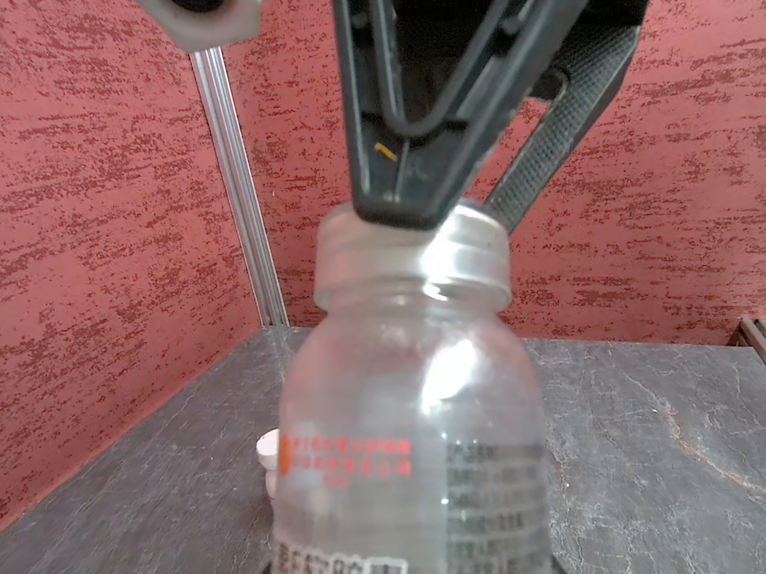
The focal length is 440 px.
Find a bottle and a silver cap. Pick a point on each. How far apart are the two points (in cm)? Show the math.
Bottle: pixel (412, 557), depth: about 6.0 cm
Silver cap: pixel (460, 255), depth: about 7.6 cm
Offset across the image: about 4.2 cm
Depth offset = 7.6 - 6.0 = 1.6 cm
Total distance = sqrt(offset across the image^2 + depth offset^2) = sqrt(4.2^2 + 1.6^2) = 4.5 cm
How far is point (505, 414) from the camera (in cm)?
6.9
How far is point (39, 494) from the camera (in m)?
0.467
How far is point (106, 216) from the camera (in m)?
0.522
